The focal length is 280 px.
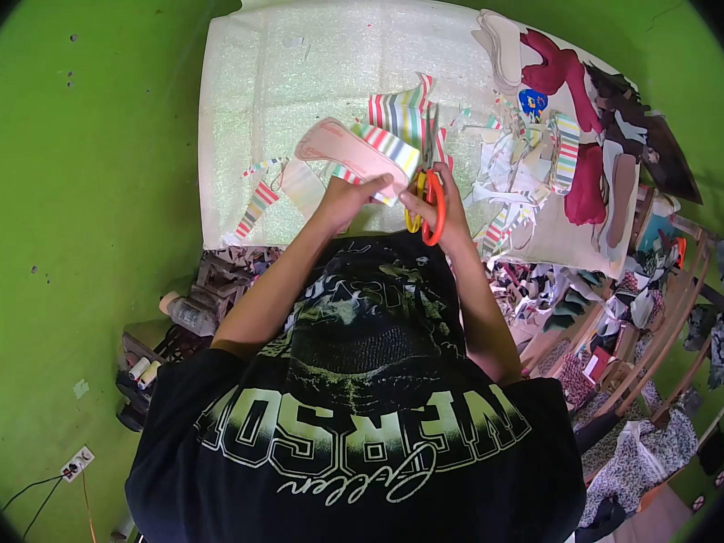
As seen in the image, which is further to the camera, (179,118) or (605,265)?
(179,118)

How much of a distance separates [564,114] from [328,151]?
563mm

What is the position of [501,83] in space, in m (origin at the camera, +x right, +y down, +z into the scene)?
(0.305, -0.405, 0.446)

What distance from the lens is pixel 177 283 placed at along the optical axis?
1318mm

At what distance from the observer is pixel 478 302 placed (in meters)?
0.386

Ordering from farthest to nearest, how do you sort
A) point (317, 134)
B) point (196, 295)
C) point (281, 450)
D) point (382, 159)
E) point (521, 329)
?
point (521, 329), point (196, 295), point (382, 159), point (317, 134), point (281, 450)

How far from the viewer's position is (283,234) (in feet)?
1.994

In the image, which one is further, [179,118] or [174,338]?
[174,338]

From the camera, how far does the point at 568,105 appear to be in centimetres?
44.6

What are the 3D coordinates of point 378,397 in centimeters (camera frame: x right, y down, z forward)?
(1.5, 10.7, 22.1)

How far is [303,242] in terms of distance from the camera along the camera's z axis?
377 millimetres

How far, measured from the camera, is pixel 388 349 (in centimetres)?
27.0

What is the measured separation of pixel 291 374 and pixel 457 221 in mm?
295

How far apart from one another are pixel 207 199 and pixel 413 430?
2.072 feet

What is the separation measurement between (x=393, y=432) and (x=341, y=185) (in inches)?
12.21

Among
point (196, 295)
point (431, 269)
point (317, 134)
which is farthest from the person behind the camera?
point (196, 295)

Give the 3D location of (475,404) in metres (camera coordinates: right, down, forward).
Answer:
(0.107, 0.124, 0.224)

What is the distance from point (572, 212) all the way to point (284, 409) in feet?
2.362

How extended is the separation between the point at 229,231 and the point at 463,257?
1.683 ft

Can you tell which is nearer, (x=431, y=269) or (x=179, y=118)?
(x=431, y=269)

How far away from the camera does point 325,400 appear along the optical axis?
8.40 inches

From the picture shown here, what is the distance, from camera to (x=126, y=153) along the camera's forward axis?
519 mm

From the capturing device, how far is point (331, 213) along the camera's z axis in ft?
1.235
